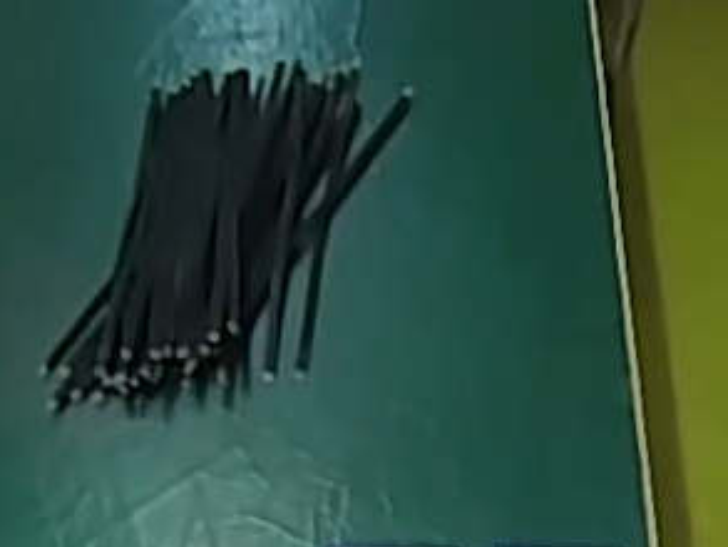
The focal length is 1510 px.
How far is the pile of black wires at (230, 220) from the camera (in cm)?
36.3
